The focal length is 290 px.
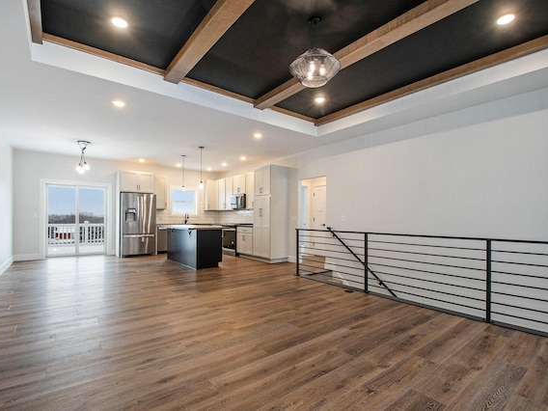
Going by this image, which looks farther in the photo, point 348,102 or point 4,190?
point 4,190

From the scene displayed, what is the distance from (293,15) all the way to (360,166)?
142 inches

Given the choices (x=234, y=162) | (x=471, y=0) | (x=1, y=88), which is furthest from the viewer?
(x=234, y=162)

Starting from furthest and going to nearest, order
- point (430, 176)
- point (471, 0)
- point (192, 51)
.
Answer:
1. point (430, 176)
2. point (192, 51)
3. point (471, 0)

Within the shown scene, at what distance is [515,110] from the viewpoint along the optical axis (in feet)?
12.5

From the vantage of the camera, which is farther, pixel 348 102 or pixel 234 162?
pixel 234 162

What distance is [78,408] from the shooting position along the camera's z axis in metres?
1.76

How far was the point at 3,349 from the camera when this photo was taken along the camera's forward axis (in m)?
2.49

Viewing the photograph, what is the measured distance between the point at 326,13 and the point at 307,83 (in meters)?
0.61

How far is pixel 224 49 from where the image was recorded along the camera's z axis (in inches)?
127

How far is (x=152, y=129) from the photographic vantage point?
17.3ft

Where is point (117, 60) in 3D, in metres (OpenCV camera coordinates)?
(-1.86, -1.72, 3.38)

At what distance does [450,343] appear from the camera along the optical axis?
109 inches

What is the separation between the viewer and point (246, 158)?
26.4 ft

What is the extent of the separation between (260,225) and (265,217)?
0.30 m

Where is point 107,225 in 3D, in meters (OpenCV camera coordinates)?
(-4.91, 0.58, 8.40)

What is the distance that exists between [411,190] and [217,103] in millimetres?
3501

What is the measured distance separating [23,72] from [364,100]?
15.0ft

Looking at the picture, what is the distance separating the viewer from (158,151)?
715cm

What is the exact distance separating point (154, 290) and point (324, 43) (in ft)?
13.6

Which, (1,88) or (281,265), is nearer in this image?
(1,88)

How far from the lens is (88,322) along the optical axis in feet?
10.3

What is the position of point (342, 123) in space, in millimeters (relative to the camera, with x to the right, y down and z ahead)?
(1254, -1523, 5298)
